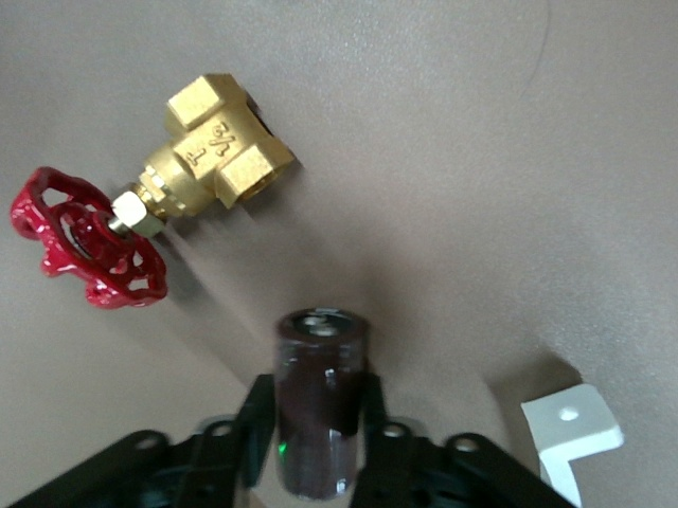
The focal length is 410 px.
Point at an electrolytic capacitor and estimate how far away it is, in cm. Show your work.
Location: (319, 400)
Edges: (276, 403), (362, 405)
Size in pixels = √((362 - 276)² + (405 - 403)²) = 86 px
Actual size ≈ 3.0 cm
Distance from the camera = focal length × actual size / size in pixels = 410 × 3.0 / 86 = 14.3 cm
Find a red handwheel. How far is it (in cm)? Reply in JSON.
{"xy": [90, 251], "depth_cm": 12.0}
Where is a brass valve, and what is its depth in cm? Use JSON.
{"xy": [217, 145], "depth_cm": 12.0}
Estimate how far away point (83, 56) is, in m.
0.141
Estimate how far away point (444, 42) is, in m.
0.126
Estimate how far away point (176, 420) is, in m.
0.176
